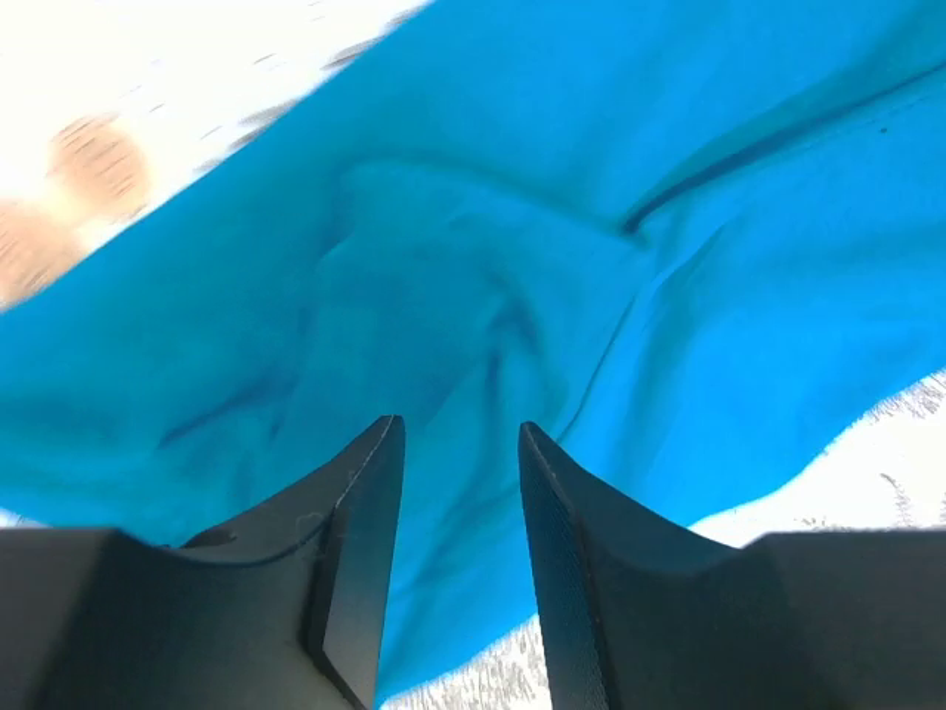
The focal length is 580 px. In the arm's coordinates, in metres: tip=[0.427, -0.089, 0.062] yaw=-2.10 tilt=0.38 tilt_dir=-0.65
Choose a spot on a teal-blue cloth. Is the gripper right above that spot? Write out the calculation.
Teal-blue cloth: pixel (642, 228)
Going straight down, the gripper lands at: (450, 344)
Error right in the picture ~ 0.057 m
Error up in the picture ~ 0.039 m
Picture right, in the arm's axes = (cos(yaw), sin(yaw)) = (cos(-2.10), sin(-2.10)) = (-0.505, -0.863)
Picture up, in the arm's axes = (-sin(yaw), cos(yaw)) = (0.863, -0.505)
Move = error right * picture right + error up * picture up = 0.057 * (-0.505, -0.863) + 0.039 * (0.863, -0.505) = (0.005, -0.069) m
Target = tip + move = (0.427, -0.089) + (0.005, -0.069) = (0.432, -0.158) m
Distance to move = sqrt(0.005**2 + (-0.069)**2) = 0.069 m
Lined up (within 0.02 m)? 0.069 >= 0.02, so no
